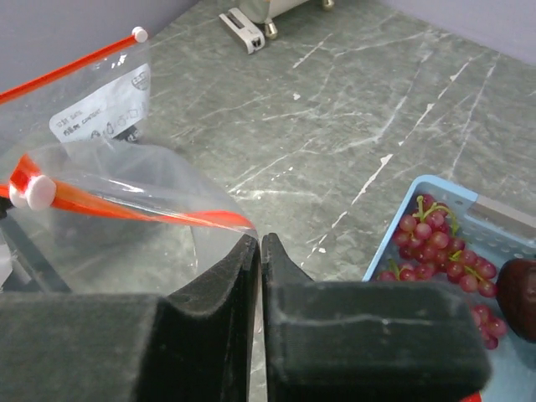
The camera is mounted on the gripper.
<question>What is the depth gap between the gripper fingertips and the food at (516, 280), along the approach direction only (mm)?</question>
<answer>64 mm.</answer>
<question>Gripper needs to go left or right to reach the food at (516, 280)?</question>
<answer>Right.</answer>
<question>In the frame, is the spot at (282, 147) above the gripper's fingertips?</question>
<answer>Yes.</answer>
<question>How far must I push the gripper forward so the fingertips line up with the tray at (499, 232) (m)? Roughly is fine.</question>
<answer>0.12 m.</answer>
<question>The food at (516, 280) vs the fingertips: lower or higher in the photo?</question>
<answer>Lower.</answer>
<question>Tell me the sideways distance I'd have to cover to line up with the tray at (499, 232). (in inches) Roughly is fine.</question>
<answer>10 in to the right.</answer>
